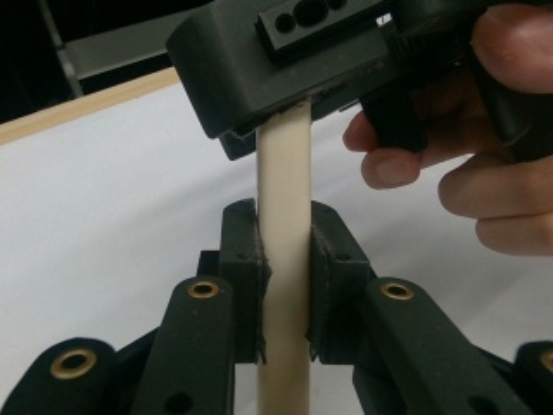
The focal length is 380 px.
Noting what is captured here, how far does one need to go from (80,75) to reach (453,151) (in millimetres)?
1652

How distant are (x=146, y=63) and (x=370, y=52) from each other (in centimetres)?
177.3

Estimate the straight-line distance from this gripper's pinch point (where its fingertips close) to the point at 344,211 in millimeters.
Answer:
149

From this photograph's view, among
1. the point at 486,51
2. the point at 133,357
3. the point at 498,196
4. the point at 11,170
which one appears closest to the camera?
the point at 133,357

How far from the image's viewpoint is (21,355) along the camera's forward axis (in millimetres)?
184

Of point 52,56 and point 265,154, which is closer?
point 265,154

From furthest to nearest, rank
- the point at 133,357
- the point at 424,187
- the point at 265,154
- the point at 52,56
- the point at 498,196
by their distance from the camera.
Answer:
the point at 52,56 → the point at 424,187 → the point at 498,196 → the point at 265,154 → the point at 133,357

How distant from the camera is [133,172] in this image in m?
0.293

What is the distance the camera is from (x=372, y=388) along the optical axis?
73mm

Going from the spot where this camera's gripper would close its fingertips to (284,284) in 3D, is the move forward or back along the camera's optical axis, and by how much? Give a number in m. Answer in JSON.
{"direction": "back", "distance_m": 0.023}

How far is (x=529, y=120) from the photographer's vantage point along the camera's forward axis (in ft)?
0.431

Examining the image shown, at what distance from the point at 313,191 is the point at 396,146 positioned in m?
0.124

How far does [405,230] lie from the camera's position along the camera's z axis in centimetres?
24.2

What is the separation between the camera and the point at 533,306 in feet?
0.666

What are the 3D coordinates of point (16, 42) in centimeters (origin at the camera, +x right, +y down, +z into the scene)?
(-91.3, -58.1, 123.4)

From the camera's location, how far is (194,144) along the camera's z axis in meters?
0.319

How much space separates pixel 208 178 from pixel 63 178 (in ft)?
0.395

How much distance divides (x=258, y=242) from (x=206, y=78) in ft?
0.146

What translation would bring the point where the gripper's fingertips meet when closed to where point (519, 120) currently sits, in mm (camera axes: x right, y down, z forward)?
(79, -36, 15)

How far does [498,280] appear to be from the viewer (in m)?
0.214

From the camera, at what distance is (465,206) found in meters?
0.150

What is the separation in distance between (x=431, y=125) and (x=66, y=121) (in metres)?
0.338

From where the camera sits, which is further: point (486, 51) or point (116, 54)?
point (116, 54)

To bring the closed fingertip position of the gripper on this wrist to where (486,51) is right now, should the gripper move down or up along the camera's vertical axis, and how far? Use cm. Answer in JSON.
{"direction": "up", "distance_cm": 5.2}

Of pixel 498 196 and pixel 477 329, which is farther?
pixel 477 329

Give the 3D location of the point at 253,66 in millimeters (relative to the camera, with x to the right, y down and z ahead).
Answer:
(-6, -35, 93)

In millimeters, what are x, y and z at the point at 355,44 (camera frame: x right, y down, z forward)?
(19, -41, 96)
